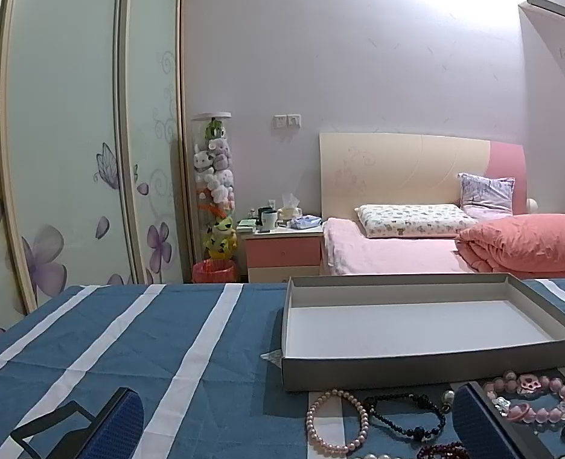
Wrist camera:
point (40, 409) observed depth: 26 centimetres
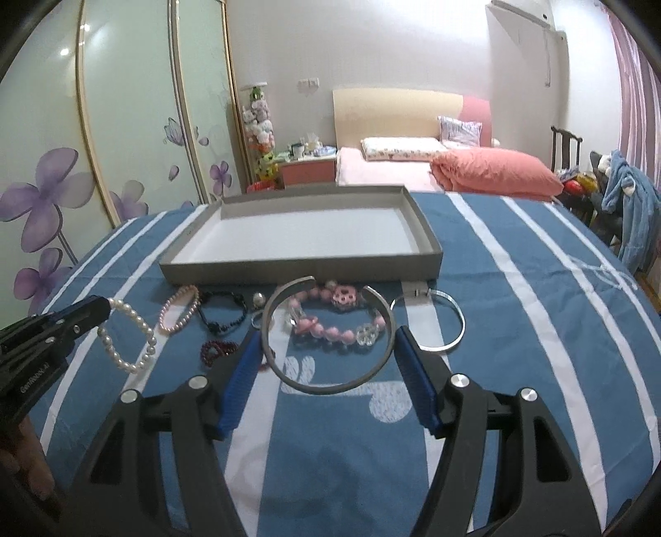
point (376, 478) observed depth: 11 centimetres
